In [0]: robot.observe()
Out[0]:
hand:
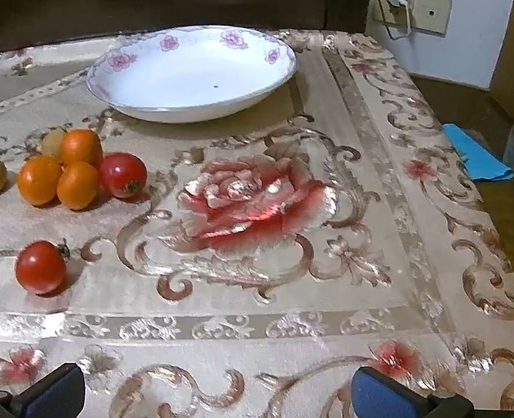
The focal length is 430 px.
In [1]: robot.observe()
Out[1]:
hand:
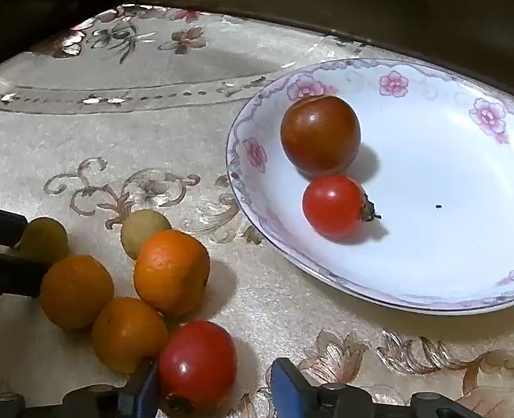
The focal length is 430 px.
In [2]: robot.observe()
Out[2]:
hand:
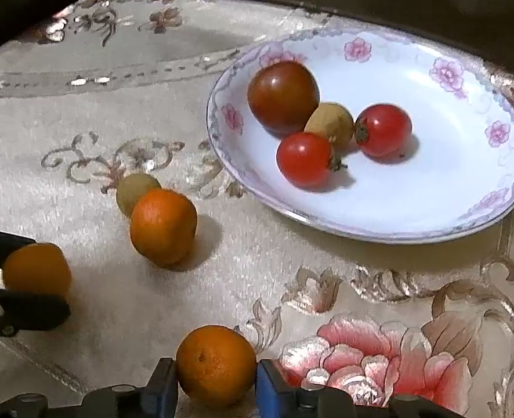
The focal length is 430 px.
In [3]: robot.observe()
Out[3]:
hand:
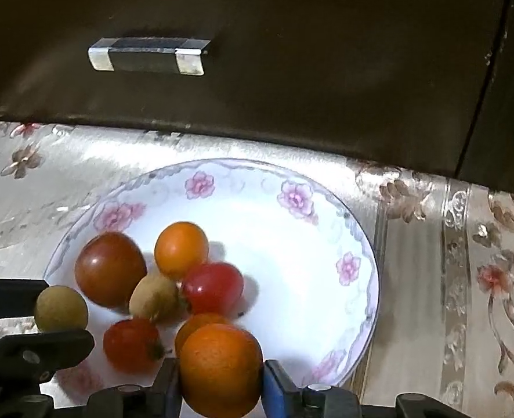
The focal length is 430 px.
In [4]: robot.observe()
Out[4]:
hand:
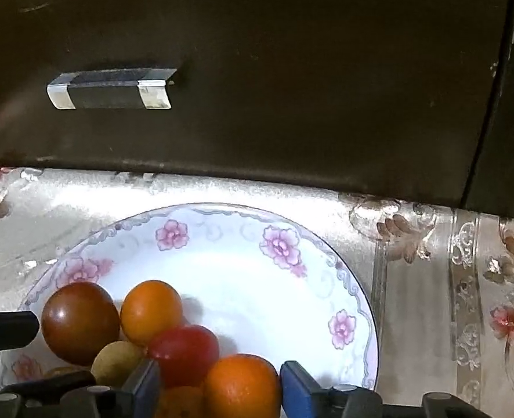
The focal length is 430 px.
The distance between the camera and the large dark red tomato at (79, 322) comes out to 0.179 m.
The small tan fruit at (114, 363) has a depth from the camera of 0.174 m.
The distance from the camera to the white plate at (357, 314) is 0.182 m.
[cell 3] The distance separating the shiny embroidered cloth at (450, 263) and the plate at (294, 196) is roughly 0.108 m.
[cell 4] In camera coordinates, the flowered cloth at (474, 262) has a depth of 0.233 m.
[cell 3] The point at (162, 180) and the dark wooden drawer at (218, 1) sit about 0.122 m from each other.
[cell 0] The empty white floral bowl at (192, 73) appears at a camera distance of 0.389 m.
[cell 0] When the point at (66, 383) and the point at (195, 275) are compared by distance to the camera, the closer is the point at (66, 383).
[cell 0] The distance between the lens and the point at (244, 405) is 0.170 m.
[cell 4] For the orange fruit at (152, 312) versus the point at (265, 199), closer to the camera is the orange fruit at (152, 312).
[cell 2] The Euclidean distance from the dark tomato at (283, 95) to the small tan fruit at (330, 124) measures 0.029 m.
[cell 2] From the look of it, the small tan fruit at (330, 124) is 0.221 m from the camera.
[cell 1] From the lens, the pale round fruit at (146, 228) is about 0.189 m away.
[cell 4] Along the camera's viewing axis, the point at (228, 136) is 0.267 m out.
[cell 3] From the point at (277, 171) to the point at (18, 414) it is 0.216 m.
